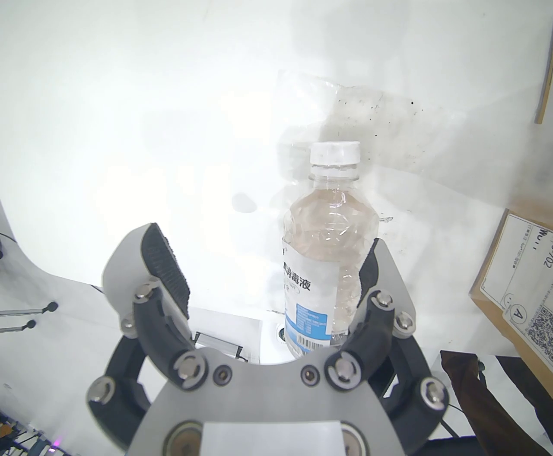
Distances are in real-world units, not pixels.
Point 62,387 and point 268,255 sit about 2944 millimeters from each other.
Point 174,167 is at a depth of 176 millimeters.
Point 268,255 has a depth from the camera of 201 millimeters.
Comparing point 55,231 with point 62,387, the nearer to the camera is point 55,231.
Of point 213,178 and point 233,258, the one in front from the camera's view is point 213,178.
Point 297,74 sits 136 millimeters from the camera.
